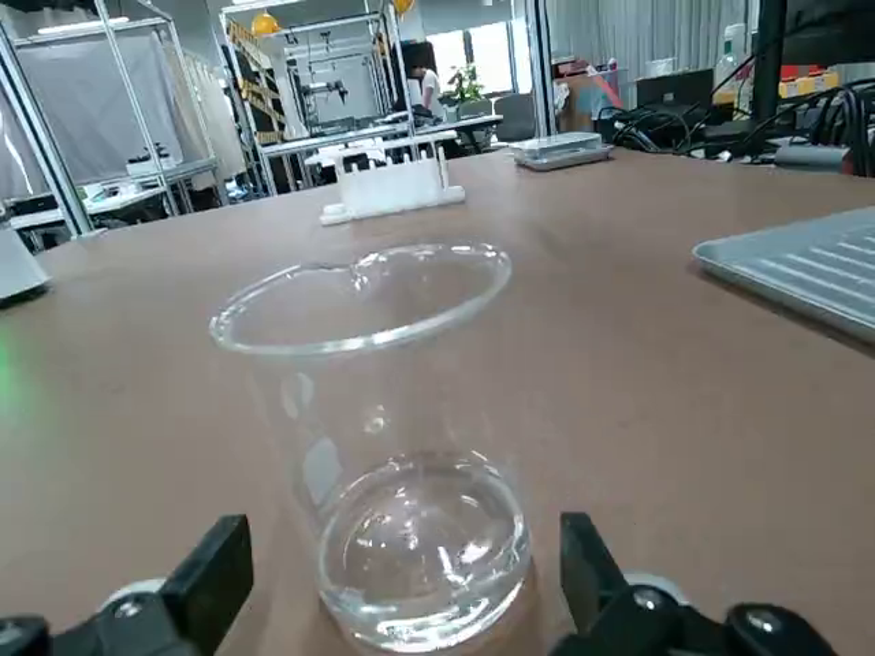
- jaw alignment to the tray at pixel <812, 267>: Right 9.8 inches; up 2.9 inches
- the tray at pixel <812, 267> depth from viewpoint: 13.3 inches
